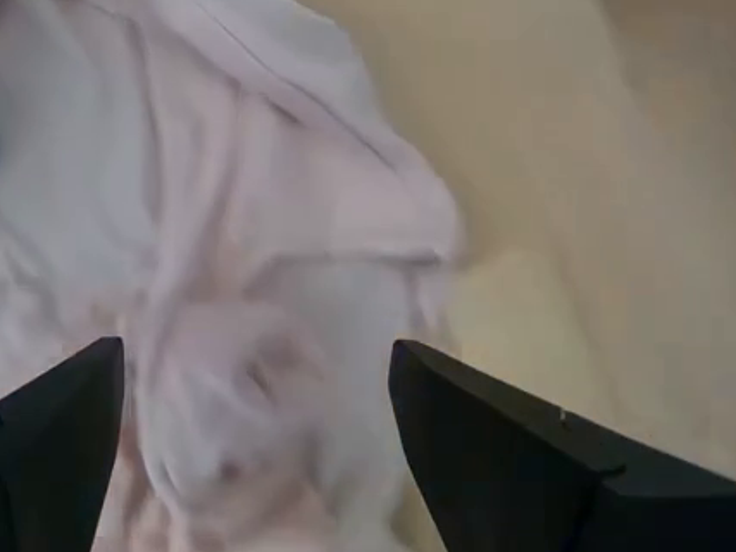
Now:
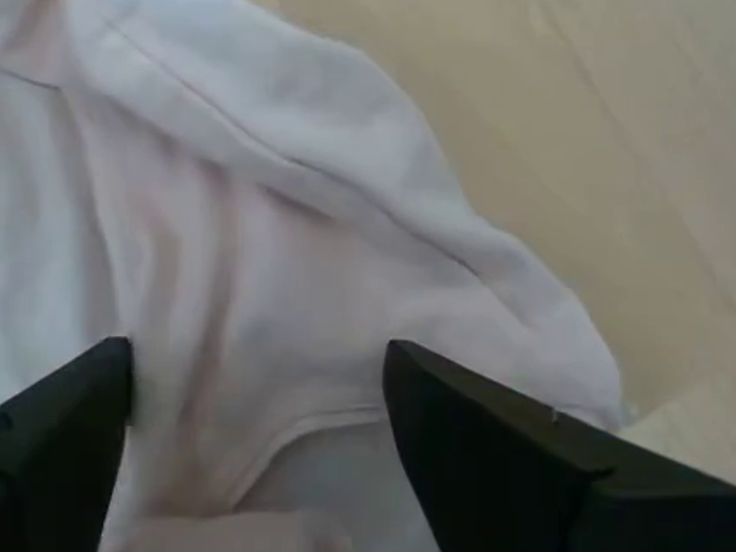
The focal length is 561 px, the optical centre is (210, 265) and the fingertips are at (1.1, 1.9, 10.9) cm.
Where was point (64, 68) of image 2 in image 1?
[142, 9]
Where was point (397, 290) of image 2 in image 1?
[341, 173]
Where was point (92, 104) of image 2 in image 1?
[158, 34]
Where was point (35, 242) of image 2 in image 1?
[111, 125]
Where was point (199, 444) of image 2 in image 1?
[216, 261]
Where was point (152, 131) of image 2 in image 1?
[196, 55]
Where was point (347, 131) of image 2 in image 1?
[320, 68]
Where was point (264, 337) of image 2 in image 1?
[266, 193]
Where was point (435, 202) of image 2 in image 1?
[363, 114]
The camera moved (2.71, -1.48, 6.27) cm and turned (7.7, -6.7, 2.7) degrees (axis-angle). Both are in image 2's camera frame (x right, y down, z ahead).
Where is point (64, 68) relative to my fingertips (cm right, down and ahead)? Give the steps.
In image 1: (142, 9)
Lens distortion: small
With the camera's turn undone = (142, 9) rotated by (-7.7, 6.7, -2.7) degrees = (200, 99)
Shift in x = 200 − 64 = 136 px
Pixels from centre = 200 − 210 = -10 px
Depth = (focal length × move right − pixels from centre × move ahead) ÷ shift = (561 × 2.71 − (-10) × 6.27) ÷ 136 = (1520.31 − (-62.7)) ÷ 136 = 1583.01 ÷ 136 = 11.6 cm
Right of the camera = (x − centre x) × depth ÷ focal length = (64 − 210) × 11.6 ÷ 561 = -3.0 cm
Down from the camera = (y − centre y) × depth ÷ focal length = (68 − 265) × 11.6 ÷ 561 = -4.1 cm
From the fingertips = (right, down, depth) − fingertips = (-3.0, -4.1, 11.6) − (1.1, 1.9, 10.9) = (-4.1, -6.0, 0.7) cm
Between the fingers? no
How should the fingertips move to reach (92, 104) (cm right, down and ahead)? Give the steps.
In image 1: (158, 34)
Lens distortion: small
With the camera's turn undone = (158, 34) rotated by (-7.7, 6.7, -2.7) degrees = (216, 120)
Shift in x = 216 − 92 = 124 px
Pixels from centre = 216 − 210 = 6 px
Depth = (focal length × move right − pixels from centre × move ahead) ÷ shift = (561 × 2.71 − 6 × 6.27) ÷ 124 = (1520.31 − 37.62) ÷ 124 = 1482.69 ÷ 124 = 12.0 cm
Right of the camera = (x − centre x) × depth ÷ focal length = (92 − 210) × 12.0 ÷ 561 = -2.5 cm
Down from the camera = (y − centre y) × depth ÷ focal length = (104 − 265) × 12.0 ÷ 561 = -3.4 cm
From the fingertips = (right, down, depth) − fingertips = (-2.5, -3.4, 12.0) − (1.1, 1.9, 10.9) = (-3.6, -5.3, 1.1) cm
Between the fingers? no
